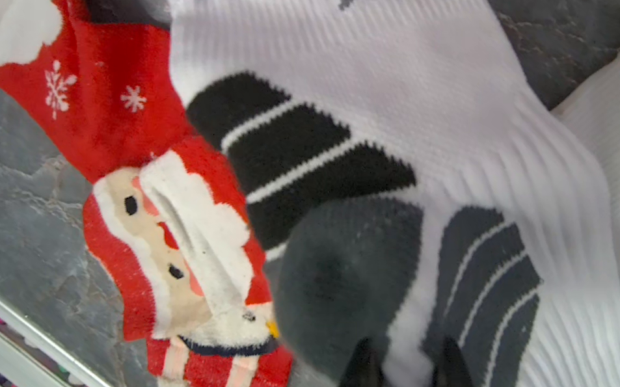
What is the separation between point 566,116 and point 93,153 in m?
0.210

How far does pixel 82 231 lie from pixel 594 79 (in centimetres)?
25.1

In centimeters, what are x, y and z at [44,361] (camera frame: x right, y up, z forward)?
(-14.0, -8.2, 29.4)

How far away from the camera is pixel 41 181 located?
25.3 cm

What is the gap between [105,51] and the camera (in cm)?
19.9

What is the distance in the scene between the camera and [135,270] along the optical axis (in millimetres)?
235

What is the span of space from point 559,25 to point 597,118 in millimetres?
38

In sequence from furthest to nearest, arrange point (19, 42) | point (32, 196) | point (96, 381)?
point (96, 381), point (32, 196), point (19, 42)

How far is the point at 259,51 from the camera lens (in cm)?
12.3

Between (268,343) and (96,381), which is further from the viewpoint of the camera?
(96,381)

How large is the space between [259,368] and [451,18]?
7.15 inches

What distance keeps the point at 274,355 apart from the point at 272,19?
16.0 cm

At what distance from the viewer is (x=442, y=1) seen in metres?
0.127

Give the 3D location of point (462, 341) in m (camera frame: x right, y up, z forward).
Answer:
(0.032, -0.028, 0.092)

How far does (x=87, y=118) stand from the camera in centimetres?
21.8

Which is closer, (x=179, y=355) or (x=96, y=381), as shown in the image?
(x=179, y=355)

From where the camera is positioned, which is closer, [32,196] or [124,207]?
[124,207]

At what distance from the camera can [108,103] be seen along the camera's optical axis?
0.698ft

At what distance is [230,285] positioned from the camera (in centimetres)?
22.1

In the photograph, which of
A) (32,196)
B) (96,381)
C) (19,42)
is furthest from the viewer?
(96,381)

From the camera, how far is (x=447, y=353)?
0.290 ft

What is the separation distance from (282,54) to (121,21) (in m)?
0.124

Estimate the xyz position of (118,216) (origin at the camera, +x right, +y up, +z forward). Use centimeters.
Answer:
(-8.3, -0.7, 22.5)
